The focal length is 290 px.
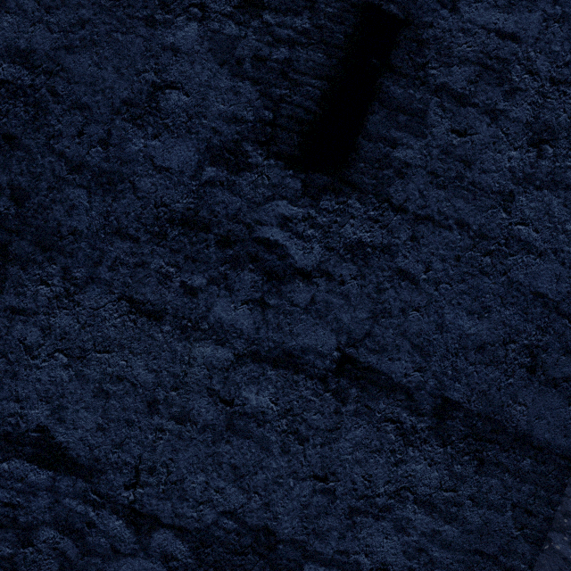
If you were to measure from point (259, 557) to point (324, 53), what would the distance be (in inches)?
96.0

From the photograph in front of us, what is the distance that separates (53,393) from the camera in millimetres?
1384

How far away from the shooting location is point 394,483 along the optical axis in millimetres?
1371

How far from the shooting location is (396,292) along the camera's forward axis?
1367 millimetres

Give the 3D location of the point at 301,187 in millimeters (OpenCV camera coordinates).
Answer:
(75, -469, 1369)

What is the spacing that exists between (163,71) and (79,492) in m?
2.07

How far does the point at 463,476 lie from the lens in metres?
1.37

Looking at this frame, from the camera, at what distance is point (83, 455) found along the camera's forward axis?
138 cm

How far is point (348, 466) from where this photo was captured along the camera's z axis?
137cm

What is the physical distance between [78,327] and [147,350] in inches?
13.8

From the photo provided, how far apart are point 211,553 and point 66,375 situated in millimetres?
1111

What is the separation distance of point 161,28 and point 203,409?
6.05 feet

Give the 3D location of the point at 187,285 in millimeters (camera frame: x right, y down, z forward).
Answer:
(-471, -2, 1376)

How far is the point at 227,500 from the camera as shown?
1378mm

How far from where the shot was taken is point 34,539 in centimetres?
139

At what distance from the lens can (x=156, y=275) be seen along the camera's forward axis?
1377mm

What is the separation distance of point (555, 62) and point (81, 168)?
2319 millimetres

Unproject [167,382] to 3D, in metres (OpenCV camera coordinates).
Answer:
(-0.57, 0.47, 1.38)
